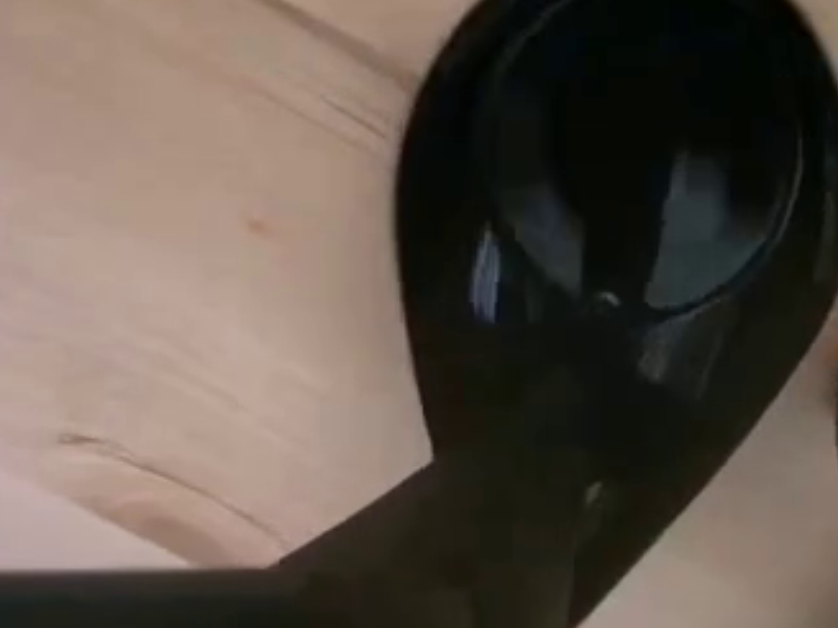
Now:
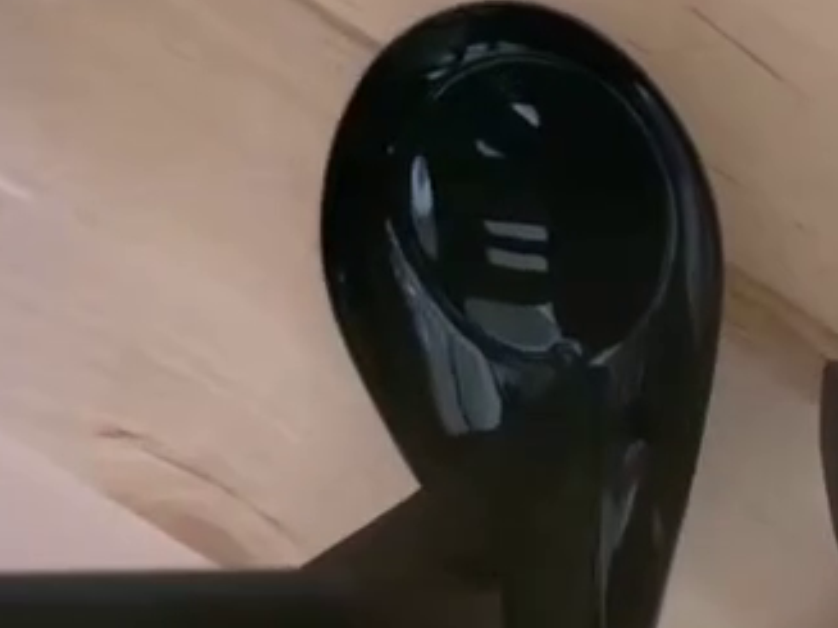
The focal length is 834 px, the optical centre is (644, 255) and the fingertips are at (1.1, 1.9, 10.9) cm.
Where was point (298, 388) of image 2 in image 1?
[257, 379]
